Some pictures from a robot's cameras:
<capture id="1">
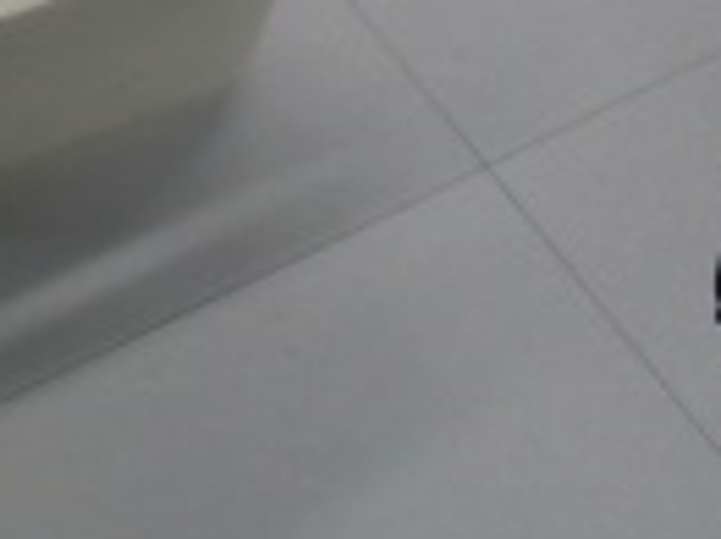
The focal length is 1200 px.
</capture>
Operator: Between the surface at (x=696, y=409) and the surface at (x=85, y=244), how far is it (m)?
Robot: Approx. 0.109 m.
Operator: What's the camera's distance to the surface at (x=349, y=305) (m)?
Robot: Approx. 0.218 m.
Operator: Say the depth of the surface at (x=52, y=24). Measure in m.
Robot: Approx. 0.174 m.
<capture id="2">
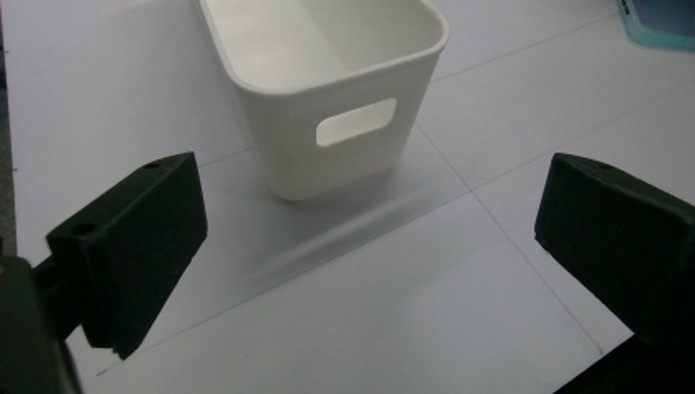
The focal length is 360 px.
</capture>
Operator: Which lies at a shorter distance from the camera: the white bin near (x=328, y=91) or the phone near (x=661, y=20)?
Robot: The white bin.
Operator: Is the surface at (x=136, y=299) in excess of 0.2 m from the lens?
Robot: Nope.
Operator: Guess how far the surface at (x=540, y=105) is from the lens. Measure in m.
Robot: Approx. 0.265 m.
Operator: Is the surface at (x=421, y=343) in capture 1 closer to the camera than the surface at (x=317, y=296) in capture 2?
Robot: Nope.
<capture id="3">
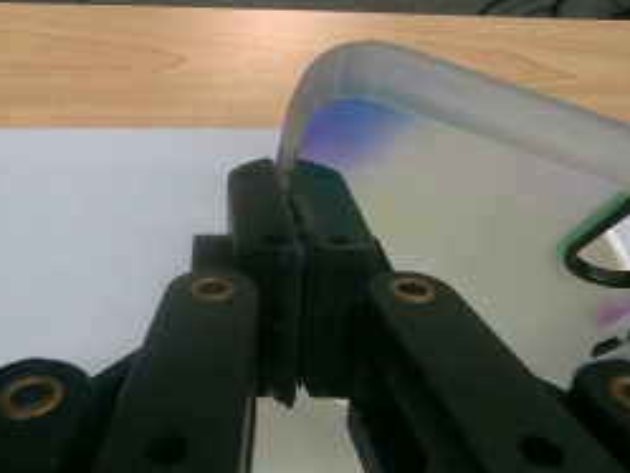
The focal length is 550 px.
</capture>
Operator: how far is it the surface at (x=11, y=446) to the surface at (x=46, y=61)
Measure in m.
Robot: Approx. 0.266 m.
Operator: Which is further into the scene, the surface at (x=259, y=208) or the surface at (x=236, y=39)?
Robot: The surface at (x=236, y=39).
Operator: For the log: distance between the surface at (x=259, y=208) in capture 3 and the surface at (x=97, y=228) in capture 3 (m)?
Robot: Approx. 0.134 m.
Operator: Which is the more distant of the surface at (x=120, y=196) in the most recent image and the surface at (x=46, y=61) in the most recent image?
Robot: The surface at (x=46, y=61) in the most recent image.
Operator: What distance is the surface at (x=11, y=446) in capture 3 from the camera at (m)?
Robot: Approx. 0.051 m.
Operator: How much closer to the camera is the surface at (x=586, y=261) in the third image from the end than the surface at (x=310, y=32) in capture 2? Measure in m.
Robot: 0.059 m.
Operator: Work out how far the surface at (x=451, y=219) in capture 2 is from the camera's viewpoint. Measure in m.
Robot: Approx. 0.214 m.
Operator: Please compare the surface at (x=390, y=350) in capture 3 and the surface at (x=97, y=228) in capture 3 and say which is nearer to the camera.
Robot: The surface at (x=390, y=350) in capture 3.
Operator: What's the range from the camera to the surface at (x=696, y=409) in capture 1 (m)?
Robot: Approx. 0.225 m.
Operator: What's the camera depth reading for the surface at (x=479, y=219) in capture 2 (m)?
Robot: Approx. 0.215 m.
